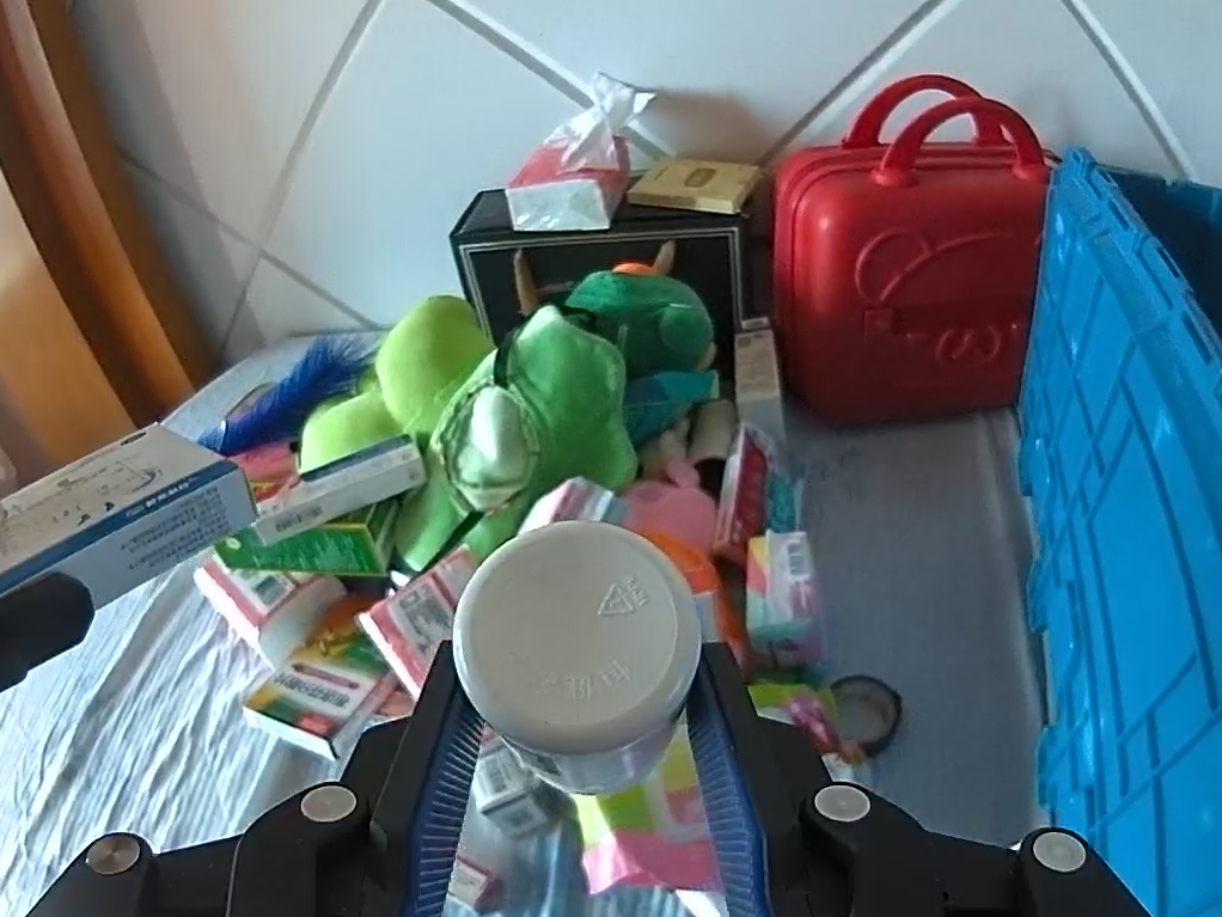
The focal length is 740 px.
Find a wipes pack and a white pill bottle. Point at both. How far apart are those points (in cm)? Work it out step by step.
Wipes pack: at (659, 836), depth ≈ 32.8 cm
White pill bottle: at (578, 649), depth ≈ 9.7 cm
Difference across the image ≈ 15.9 cm
Depth difference = 32.8 - 9.7 = 23.1 cm
Straight-line distance = sqrt(difference across the image^2 + depth difference^2) = sqrt(15.9^2 + 23.1^2) = 28.0 cm
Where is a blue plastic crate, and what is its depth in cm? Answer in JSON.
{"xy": [1189, 562], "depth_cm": 19.8}
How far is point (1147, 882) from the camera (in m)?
0.173
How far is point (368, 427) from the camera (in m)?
0.560
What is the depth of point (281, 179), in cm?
80.2
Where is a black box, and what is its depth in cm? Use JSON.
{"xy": [603, 250], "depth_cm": 64.3}
